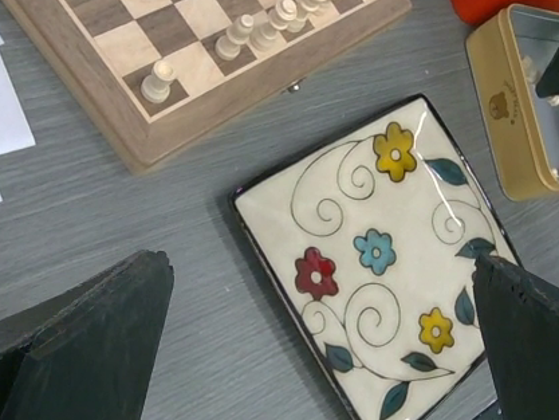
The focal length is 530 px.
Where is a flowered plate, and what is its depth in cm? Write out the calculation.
Pixel: (371, 230)
Endpoints: (326, 145), (458, 381)
Apparent size = √((458 - 326)² + (381 - 145)²) = 270 px
Physical size ≈ 20.6 cm
Distance from the camera = focal length · physical size / apparent size = 530 · 20.6 / 270 = 40.4 cm
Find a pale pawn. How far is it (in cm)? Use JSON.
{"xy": [157, 83], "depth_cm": 31.5}
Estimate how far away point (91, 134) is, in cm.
33.2
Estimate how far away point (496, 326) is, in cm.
13.0
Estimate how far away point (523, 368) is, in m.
0.113
